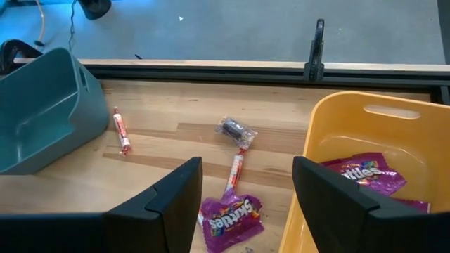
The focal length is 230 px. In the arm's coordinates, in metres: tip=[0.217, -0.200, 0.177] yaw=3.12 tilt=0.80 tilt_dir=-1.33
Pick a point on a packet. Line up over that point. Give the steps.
Packet: pixel (232, 216)
Where the gripper would land: (278, 201)
Gap right in the image ≈ -0.051 m
Gap up in the image ≈ -0.017 m
Image right, in the arm's axes = (cos(yaw), sin(yaw)) = (cos(3.12), sin(3.12)) = (-1.000, 0.022)
Image up, in the arm's axes = (-sin(yaw), cos(yaw)) = (-0.022, -1.000)
Move = gap right * image right + gap up * image up = -0.051 * (-1.000, 0.022) + (-0.017) * (-0.022, -1.000) = (0.051, 0.016) m
New position = tip + move = (0.217, -0.200) + (0.051, 0.016) = (0.268, -0.184) m
Distance to move = sqrt(0.051^2 + 0.016^2) = 0.053 m
Lined up already (within 0.02 m)? 0.053 >= 0.02, so no
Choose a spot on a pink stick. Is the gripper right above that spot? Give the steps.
Pink stick: pixel (121, 130)
Where the gripper would land: (278, 201)
Gap right in the image ≈ -0.232 m
Gap up in the image ≈ 0.111 m
Image right, in the arm's axes = (cos(yaw), sin(yaw)) = (cos(3.12), sin(3.12)) = (-1.000, 0.022)
Image up, in the arm's axes = (-sin(yaw), cos(yaw)) = (-0.022, -1.000)
Move = gap right * image right + gap up * image up = -0.232 * (-1.000, 0.022) + 0.111 * (-0.022, -1.000) = (0.230, -0.116) m
New position = tip + move = (0.217, -0.200) + (0.230, -0.116) = (0.447, -0.316) m
Distance to move = sqrt(0.230^2 + (-0.116)^2) = 0.258 m
Lined up (within 0.02 m)? 0.258 >= 0.02, so no
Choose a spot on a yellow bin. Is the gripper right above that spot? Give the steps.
Yellow bin: pixel (373, 140)
Where the gripper would land: (278, 201)
Gap right in the image ≈ 0.117 m
Gap up in the image ≈ 0.066 m
Image right, in the arm's axes = (cos(yaw), sin(yaw)) = (cos(3.12), sin(3.12)) = (-1.000, 0.022)
Image up, in the arm's axes = (-sin(yaw), cos(yaw)) = (-0.022, -1.000)
Move = gap right * image right + gap up * image up = 0.117 * (-1.000, 0.022) + 0.066 * (-0.022, -1.000) = (-0.118, -0.063) m
New position = tip + move = (0.217, -0.200) + (-0.118, -0.063) = (0.099, -0.263) m
Distance to move = sqrt((-0.118)^2 + (-0.063)^2) = 0.134 m
Lined up (within 0.02 m)? 0.134 >= 0.02, so no
